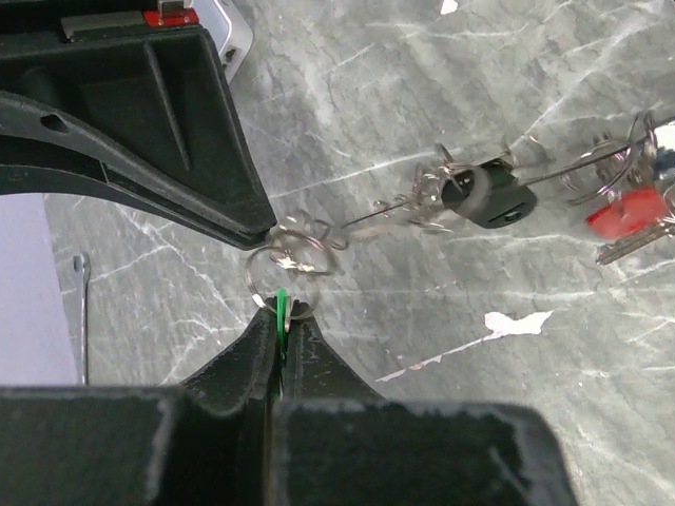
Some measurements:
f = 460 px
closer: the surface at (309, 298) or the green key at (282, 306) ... the green key at (282, 306)
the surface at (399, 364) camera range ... 11 inches
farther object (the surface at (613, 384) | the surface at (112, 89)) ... the surface at (613, 384)
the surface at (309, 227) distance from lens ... 13 inches
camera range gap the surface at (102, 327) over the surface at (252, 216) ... 15 inches
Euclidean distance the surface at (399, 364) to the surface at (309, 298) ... 3 inches
